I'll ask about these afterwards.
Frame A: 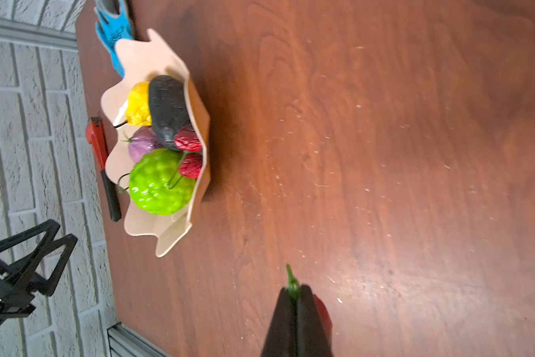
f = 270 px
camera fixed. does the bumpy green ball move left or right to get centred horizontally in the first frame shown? right
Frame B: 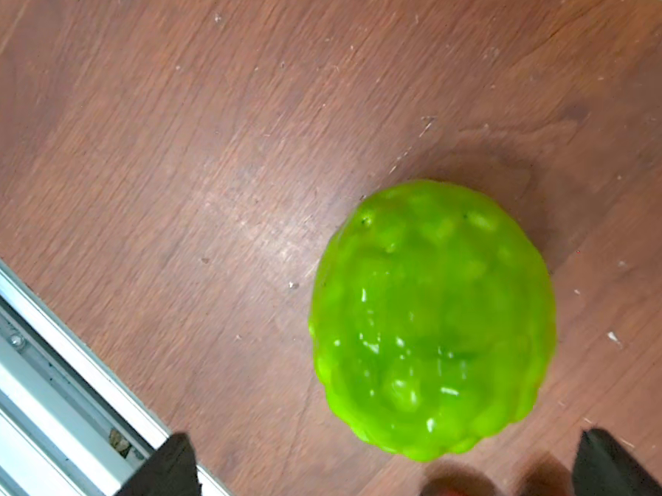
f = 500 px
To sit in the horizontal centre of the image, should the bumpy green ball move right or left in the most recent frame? left
